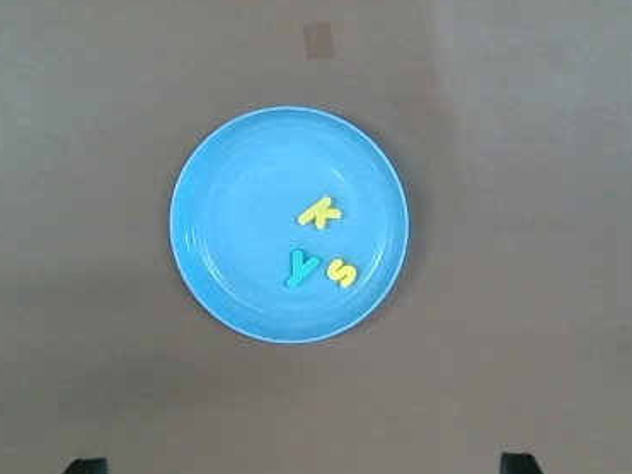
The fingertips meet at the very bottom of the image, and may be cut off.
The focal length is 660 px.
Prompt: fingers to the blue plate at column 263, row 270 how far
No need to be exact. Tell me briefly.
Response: Around 411 millimetres, I'd say.

